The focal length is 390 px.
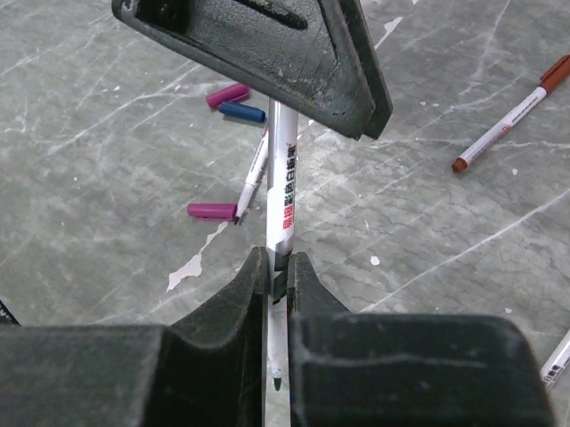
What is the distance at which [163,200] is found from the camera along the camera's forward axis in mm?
345

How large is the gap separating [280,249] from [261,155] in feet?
0.64

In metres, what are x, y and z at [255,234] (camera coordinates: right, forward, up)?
(-0.024, 0.318, -0.017)

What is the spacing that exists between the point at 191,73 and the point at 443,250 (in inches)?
11.39

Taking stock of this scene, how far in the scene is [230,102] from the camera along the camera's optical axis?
1.169 ft

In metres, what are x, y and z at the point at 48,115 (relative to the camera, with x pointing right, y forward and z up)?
(-0.244, 0.405, 0.102)

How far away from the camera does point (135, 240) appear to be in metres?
0.34

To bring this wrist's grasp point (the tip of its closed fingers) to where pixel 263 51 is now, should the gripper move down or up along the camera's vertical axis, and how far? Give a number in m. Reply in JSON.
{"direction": "up", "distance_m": 0.069}

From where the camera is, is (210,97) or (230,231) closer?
(230,231)

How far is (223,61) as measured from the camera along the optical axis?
0.12m

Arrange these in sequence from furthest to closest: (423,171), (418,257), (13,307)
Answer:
(13,307)
(423,171)
(418,257)

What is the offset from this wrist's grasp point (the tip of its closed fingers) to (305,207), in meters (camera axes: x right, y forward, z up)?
(0.018, 0.169, 0.023)

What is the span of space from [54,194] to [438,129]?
0.35 metres

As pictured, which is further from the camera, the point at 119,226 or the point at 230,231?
the point at 119,226

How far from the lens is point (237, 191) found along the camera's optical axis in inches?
13.17

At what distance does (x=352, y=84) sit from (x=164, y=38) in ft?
0.20

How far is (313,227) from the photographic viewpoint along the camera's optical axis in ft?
1.02

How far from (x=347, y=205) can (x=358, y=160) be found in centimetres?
4.2

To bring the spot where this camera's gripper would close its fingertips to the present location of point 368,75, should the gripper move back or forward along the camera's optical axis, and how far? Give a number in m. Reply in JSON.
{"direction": "back", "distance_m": 0.032}

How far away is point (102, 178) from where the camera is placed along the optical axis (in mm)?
365

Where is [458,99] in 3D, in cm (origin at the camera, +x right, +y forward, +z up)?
(14.9, 32.4, 9.8)

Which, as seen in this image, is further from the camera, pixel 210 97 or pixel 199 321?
pixel 210 97

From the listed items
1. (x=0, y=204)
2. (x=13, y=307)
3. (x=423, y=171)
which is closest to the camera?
(x=423, y=171)

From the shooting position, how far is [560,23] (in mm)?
330

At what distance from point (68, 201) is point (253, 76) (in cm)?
31.0

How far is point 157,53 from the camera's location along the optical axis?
1.328ft

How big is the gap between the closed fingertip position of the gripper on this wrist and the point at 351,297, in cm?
15.3
